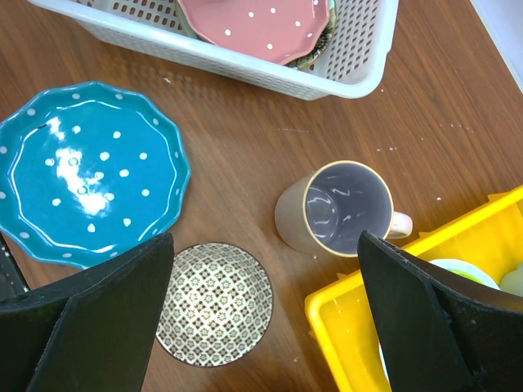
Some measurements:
Q1. If this photo were flipped top to bottom, which half would the part of the blue dotted plate @ (95, 171) appear in, left or right?
A1. Left.

Q2. Sweeping sideways from the photo's centre, which direction gets you to the edge without ever passing the yellow tray @ (485, 237), right or left?
A2. Left.

